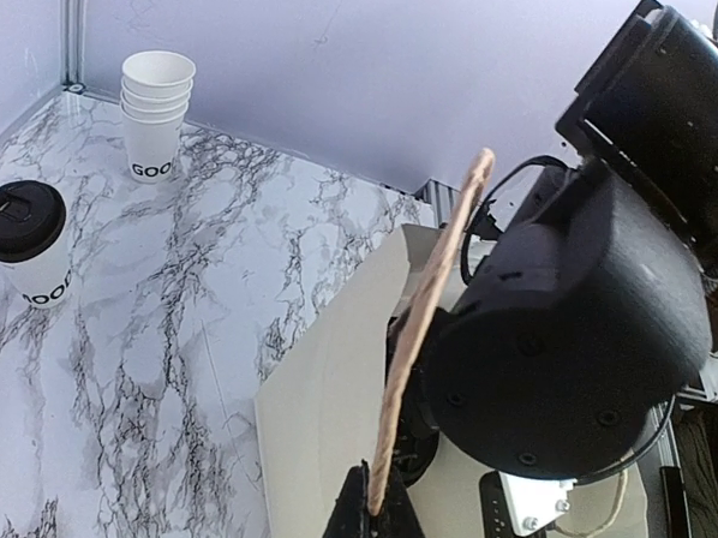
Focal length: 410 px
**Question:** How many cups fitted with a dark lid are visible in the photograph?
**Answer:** There is one cup fitted with a dark lid.

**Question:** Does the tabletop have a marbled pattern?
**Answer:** Yes, the tabletop has a marbled pattern.

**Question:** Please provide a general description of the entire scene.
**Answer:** A white surface with grey marbled veining carries several white paper cups and stands against pale panels. On the right, black robotic equipment with cables extends over a cream-coloured object. A thin, pale orange-brown, cord-like item rises from the dark gripper tips at the bottom edge.

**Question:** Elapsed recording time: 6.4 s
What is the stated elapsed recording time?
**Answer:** 6.4 s

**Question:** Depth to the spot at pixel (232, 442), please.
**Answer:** 0.353 m

